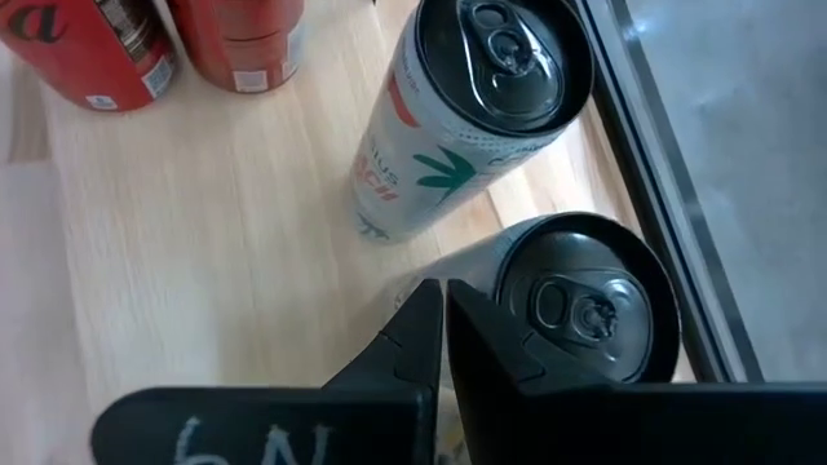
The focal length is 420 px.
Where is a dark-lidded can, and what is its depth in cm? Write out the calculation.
Position in the image: (486, 88)
Edges: (404, 29), (503, 174)
Size in the image = sqrt((503 - 404)^2 + (174 - 29)^2) = 176 px
True size: about 5.1 cm
Depth = focal length * true size / size in the image = 420 * 5.1 / 176 = 12.2 cm
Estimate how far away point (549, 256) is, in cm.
10.8
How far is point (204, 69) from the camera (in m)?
0.228
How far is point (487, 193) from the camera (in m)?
0.329
